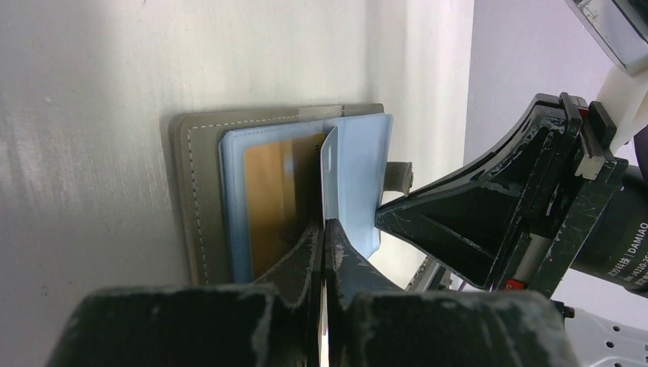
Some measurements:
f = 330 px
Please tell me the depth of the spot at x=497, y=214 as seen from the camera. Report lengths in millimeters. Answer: 173 millimeters
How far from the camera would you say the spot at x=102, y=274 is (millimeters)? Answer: 81 millimeters
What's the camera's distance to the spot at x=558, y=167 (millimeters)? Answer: 138 millimeters
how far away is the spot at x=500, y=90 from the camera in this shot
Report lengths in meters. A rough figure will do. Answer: 0.61 meters
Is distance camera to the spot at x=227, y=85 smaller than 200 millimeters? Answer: yes
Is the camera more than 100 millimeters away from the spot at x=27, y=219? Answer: no
